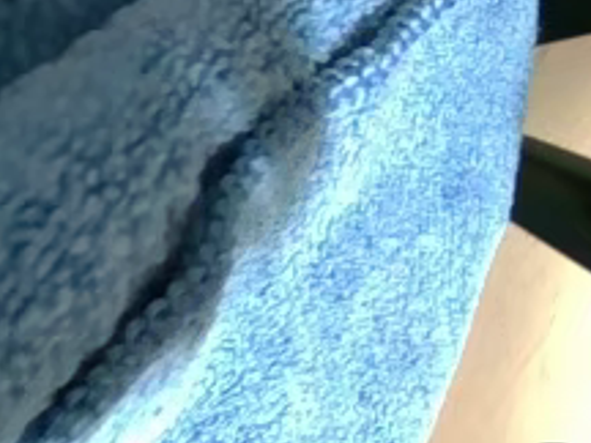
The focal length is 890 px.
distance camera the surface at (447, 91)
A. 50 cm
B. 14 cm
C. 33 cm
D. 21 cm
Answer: B
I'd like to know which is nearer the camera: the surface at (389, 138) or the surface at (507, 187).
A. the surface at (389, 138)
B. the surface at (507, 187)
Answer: A
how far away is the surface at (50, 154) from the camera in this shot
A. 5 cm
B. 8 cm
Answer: B
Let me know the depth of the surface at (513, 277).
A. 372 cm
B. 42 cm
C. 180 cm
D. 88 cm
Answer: B
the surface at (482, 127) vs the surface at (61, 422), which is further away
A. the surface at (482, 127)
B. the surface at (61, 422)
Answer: A
